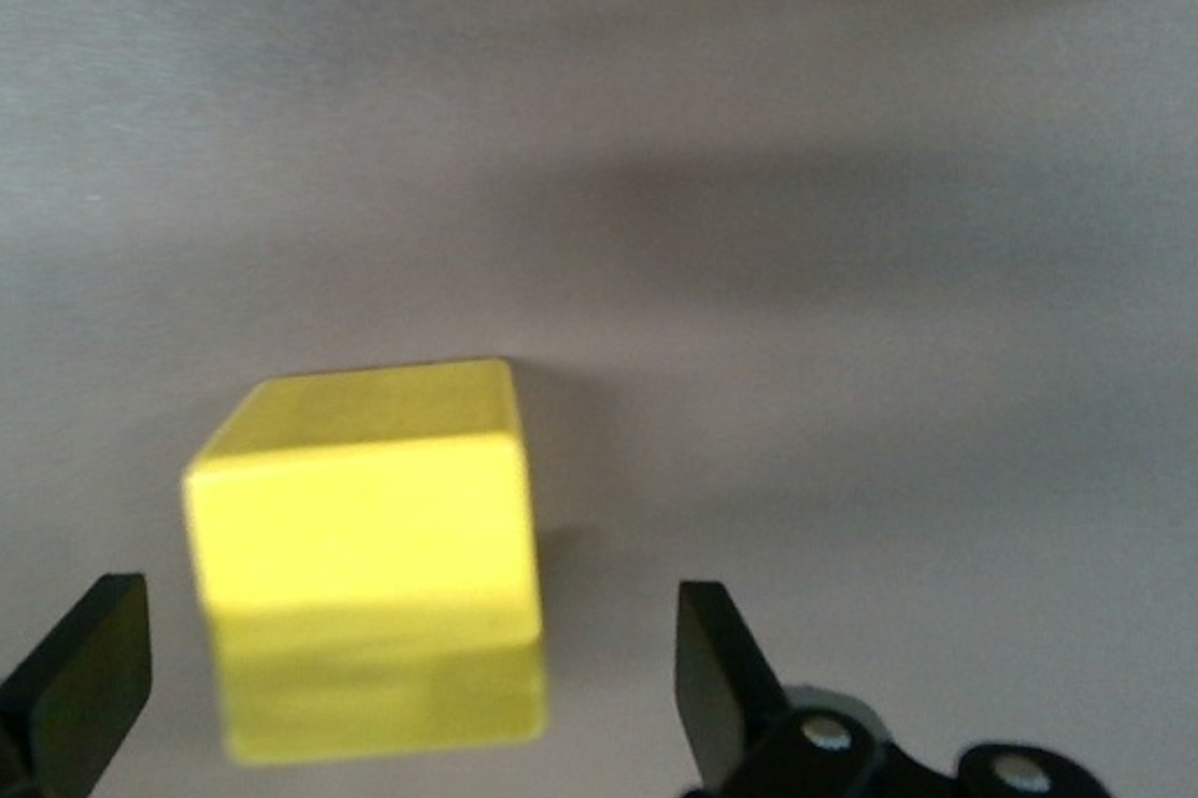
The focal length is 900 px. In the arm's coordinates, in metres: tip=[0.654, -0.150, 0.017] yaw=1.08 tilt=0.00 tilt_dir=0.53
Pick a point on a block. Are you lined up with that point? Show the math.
Block: at (364, 552)
Where the gripper would land: (421, 603)
Offset right in the picture ≈ -0.006 m
Offset up in the picture ≈ 0.024 m
Picture right, in the arm's axes = (cos(yaw), sin(yaw)) = (cos(1.08), sin(1.08)) = (0.471, 0.882)
Picture up, in the arm's axes = (-sin(yaw), cos(yaw)) = (-0.882, 0.471)
Move = offset right × picture right + offset up × picture up = -0.006 × (0.471, 0.882) + 0.024 × (-0.882, 0.471) = (-0.024, 0.006) m
New position = tip + move = (0.654, -0.150) + (-0.024, 0.006) = (0.630, -0.144) m
Length of the move = √((-0.024)² + 0.006²) = 0.025 m
Lined up (within 0.02 m)? 0.025 ≥ 0.02, so no
